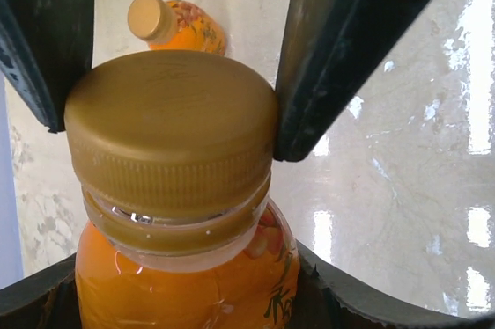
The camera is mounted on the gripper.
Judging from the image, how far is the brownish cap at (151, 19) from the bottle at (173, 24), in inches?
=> It comes to 0.9 in.
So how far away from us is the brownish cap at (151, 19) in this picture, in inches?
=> Roughly 12.2 in from the viewpoint.
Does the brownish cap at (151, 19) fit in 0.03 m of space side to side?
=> no
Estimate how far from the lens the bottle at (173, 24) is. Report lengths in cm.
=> 32.4 cm or so.
